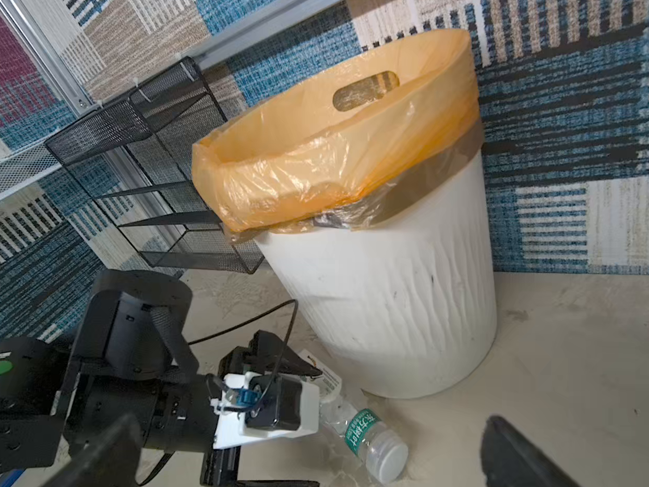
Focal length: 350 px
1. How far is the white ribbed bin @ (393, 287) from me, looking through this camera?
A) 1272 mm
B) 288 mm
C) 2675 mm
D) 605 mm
B)
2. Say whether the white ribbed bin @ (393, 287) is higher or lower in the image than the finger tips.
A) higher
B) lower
A)
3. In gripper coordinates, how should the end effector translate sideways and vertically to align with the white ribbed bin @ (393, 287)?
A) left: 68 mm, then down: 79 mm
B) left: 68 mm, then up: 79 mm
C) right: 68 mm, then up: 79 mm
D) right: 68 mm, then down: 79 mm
D)
